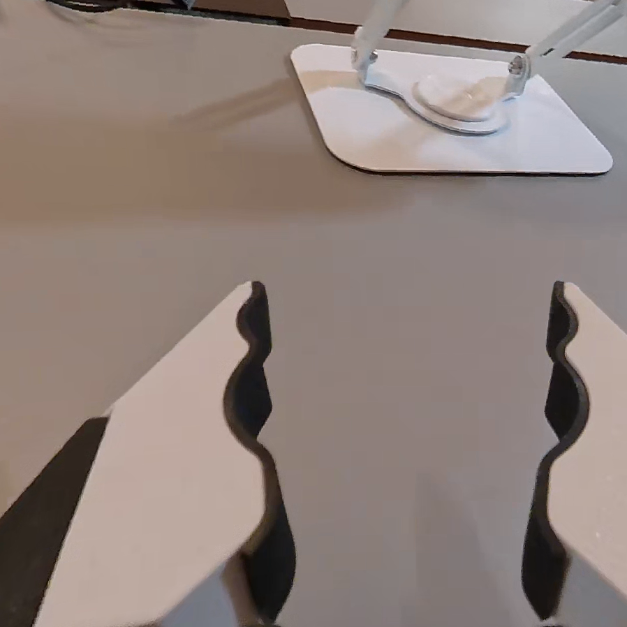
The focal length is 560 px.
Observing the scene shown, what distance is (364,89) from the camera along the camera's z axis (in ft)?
1.397

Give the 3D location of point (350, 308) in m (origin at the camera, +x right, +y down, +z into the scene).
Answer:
(0.021, -0.002, 0.277)

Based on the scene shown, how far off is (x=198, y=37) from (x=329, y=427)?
1.131 feet

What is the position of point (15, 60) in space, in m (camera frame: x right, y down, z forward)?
(-0.173, -0.152, 0.393)

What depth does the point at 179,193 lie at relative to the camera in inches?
12.72

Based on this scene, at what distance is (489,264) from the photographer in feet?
1.025

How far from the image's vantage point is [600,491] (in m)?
0.070

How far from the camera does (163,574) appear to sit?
0.229ft

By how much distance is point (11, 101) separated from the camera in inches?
14.26

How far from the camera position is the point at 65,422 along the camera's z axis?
225 millimetres

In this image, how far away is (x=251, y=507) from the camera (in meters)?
0.077

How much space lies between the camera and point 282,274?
290mm

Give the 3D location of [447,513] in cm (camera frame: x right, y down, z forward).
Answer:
(5.3, 7.8, 20.8)
